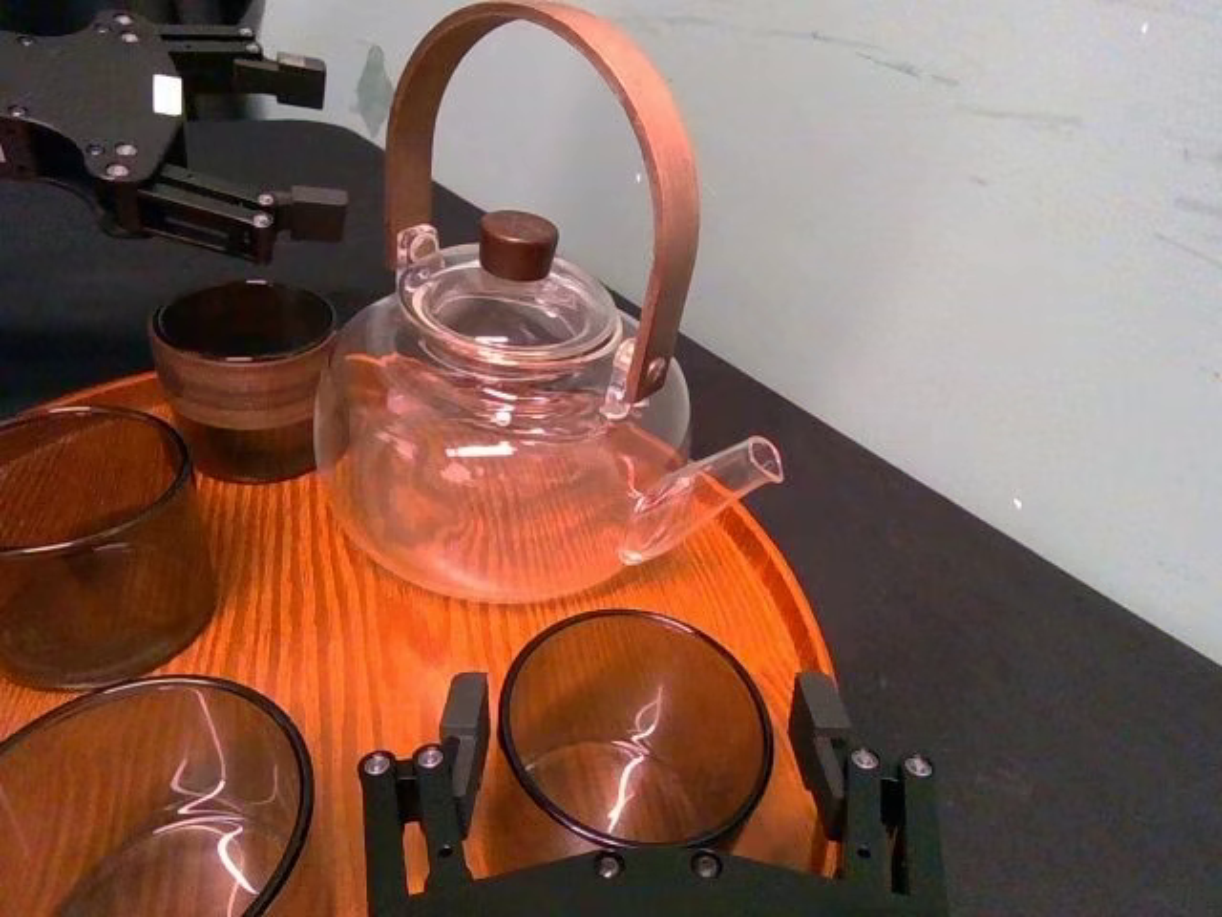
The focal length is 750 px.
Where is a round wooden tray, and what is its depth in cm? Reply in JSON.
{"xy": [358, 650], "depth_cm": 24.9}
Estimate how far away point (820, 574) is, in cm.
32.2
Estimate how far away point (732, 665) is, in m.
0.19
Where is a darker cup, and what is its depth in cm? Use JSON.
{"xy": [222, 390], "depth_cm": 27.2}
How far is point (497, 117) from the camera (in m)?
0.57
